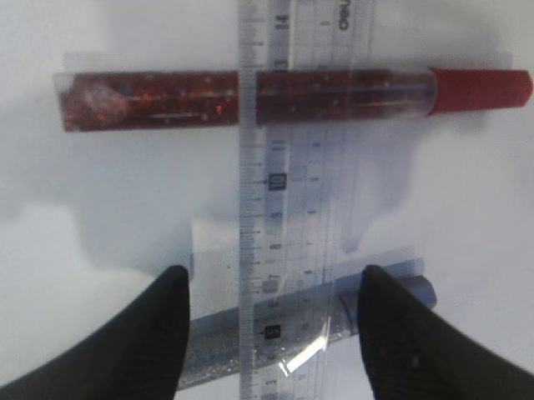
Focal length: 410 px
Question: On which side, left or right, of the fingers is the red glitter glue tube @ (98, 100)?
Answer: Left for the red glitter glue tube @ (98, 100).

